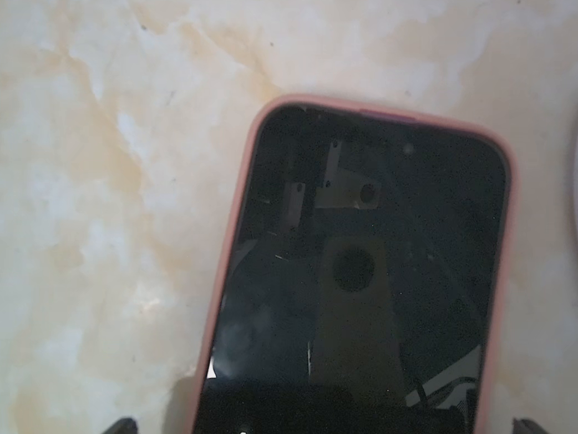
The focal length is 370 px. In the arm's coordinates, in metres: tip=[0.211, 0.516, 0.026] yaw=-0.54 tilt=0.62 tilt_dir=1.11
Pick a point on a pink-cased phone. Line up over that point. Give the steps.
Pink-cased phone: pixel (341, 105)
Spot straight below the gripper: (347, 420)
Error right in the picture ~ -0.001 m
Error up in the picture ~ 0.082 m
Picture right, in the arm's axes = (cos(yaw), sin(yaw)) = (cos(-0.54), sin(-0.54)) = (0.858, -0.514)
Picture up, in the arm's axes = (-sin(yaw), cos(yaw)) = (0.514, 0.858)
Move = error right * picture right + error up * picture up = -0.001 * (0.858, -0.514) + 0.082 * (0.514, 0.858) = (0.041, 0.071) m
New position = tip + move = (0.211, 0.516) + (0.041, 0.071) = (0.252, 0.587) m
Distance to move = sqrt(0.041**2 + 0.071**2) = 0.082 m
Lined up before moving (within 0.02 m)? 0.082 >= 0.02, so no
